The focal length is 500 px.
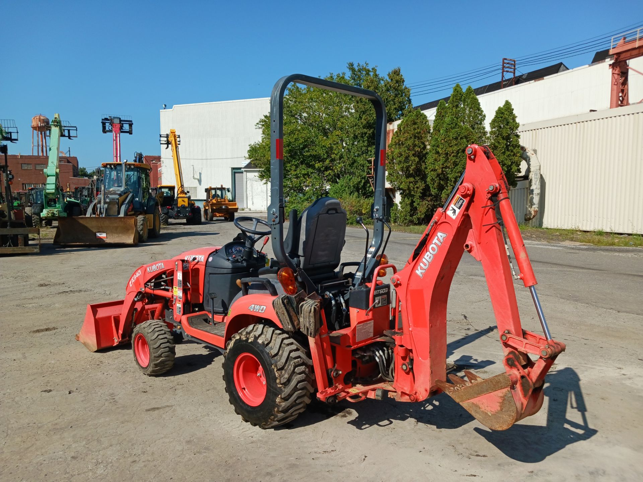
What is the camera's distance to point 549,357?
2.87 meters

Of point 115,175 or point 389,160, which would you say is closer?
point 115,175

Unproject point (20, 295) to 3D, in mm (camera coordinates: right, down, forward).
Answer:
(-5475, 983, 9109)

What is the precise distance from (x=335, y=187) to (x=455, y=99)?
32.7 feet

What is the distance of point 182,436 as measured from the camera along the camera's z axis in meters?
3.79

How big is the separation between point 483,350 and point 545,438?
7.13 feet

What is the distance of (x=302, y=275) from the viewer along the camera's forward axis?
156 inches

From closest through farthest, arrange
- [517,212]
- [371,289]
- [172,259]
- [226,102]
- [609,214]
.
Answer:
[371,289] < [172,259] < [609,214] < [517,212] < [226,102]

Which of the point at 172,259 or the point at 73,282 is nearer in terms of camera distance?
the point at 172,259

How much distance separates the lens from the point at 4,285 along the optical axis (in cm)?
1011

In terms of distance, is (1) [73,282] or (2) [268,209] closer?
(2) [268,209]

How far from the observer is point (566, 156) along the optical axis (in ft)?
68.4

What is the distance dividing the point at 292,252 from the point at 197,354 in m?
2.48

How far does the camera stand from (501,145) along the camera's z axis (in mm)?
21219

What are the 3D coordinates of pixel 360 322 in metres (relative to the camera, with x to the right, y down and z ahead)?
(0.30, 0.62, 3.83)

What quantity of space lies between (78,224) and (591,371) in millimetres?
16073

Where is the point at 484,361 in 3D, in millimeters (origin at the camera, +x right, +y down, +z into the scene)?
(1767, 1303, 5426)

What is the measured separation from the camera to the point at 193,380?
503cm

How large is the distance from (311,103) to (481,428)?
3249cm

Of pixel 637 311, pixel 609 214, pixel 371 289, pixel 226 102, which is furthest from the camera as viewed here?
pixel 226 102

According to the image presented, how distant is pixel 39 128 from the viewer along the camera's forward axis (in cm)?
5488

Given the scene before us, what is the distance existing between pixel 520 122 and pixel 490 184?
2646cm

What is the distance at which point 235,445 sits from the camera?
3.64m
